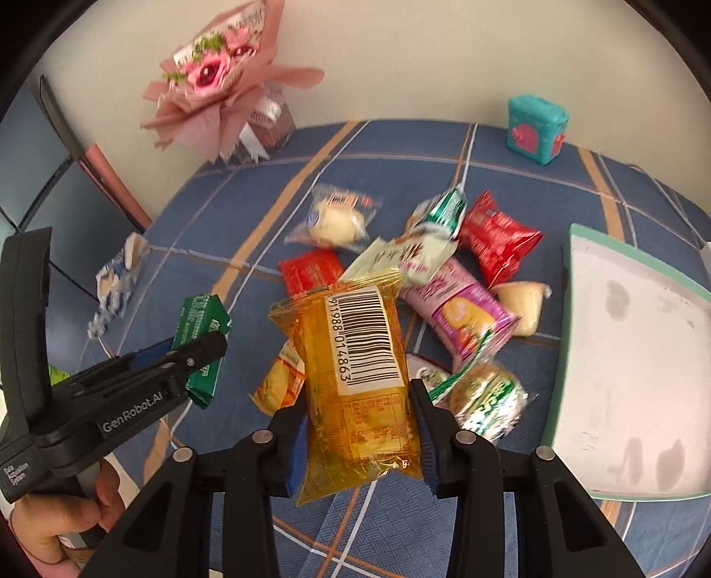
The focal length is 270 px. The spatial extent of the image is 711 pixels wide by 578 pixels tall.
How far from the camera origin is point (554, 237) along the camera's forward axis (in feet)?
0.72

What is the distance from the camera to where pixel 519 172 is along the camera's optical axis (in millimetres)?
272

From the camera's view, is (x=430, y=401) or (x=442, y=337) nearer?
(x=430, y=401)

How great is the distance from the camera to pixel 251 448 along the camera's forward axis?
2.72 inches

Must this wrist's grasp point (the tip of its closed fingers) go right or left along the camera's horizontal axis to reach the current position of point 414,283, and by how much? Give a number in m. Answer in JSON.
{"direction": "right", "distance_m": 0.036}

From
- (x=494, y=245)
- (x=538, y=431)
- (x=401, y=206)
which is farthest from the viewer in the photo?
(x=401, y=206)

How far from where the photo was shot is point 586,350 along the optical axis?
0.17 metres

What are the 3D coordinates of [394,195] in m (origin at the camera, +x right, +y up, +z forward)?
(0.039, 0.136, 0.294)

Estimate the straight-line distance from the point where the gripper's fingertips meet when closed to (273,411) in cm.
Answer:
9.3

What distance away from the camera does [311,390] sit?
0.10m

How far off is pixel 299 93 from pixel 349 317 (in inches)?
21.58

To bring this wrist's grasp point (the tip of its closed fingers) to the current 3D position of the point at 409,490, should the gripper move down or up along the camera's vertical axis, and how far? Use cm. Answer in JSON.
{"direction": "down", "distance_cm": 8.6}

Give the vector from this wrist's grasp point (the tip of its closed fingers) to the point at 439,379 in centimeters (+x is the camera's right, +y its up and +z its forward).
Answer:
(5.1, -0.7, 4.1)

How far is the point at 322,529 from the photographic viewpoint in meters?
0.15

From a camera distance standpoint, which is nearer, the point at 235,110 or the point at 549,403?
the point at 549,403

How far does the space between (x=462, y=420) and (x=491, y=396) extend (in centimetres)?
2.3

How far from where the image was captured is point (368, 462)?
8.7 cm

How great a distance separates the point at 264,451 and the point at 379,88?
1.744 ft

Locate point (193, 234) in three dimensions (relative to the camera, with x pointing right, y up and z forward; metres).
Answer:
(-0.276, 0.131, 0.379)

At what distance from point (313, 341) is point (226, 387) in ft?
0.56

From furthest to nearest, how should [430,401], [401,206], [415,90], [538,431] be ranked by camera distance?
[415,90]
[401,206]
[538,431]
[430,401]

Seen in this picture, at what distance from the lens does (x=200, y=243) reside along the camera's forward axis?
1.172ft

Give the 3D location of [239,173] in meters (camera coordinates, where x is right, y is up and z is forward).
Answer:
(-0.235, 0.271, 0.443)

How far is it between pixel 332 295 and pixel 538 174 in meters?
0.33

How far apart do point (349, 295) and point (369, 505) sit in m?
0.15

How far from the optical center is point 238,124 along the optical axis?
0.31 meters
